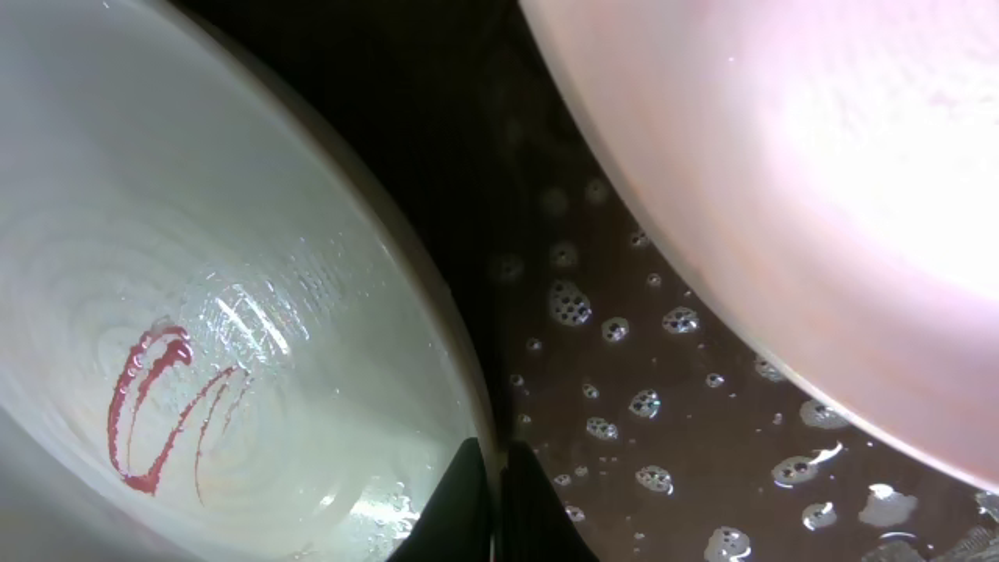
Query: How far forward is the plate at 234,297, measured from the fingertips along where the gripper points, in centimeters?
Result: 2.0
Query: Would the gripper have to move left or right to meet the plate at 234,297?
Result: left
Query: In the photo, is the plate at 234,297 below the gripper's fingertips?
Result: no
